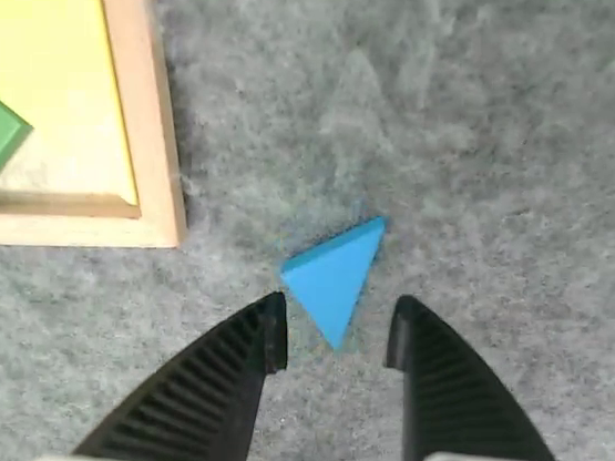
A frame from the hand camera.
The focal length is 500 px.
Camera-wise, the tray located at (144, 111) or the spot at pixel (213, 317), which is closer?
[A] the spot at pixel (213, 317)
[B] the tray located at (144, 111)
B
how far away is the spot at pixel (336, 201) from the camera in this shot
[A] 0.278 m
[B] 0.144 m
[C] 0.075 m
B
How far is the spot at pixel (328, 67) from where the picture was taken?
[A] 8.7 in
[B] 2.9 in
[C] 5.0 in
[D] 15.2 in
C
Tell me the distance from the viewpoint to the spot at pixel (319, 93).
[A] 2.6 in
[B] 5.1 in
B
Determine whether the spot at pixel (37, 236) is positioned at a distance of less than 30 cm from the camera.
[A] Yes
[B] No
A
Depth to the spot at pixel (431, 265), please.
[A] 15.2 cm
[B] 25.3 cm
A
